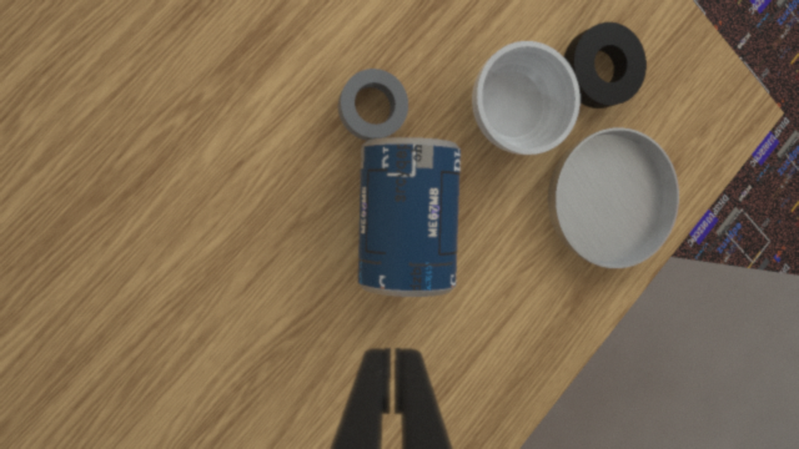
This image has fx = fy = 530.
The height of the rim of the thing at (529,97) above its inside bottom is 0.03 meters.
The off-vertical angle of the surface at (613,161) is 90 deg.
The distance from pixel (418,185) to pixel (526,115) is 0.14 meters.
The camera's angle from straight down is 14 deg.
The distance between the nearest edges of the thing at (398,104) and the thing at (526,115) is 0.05 meters.
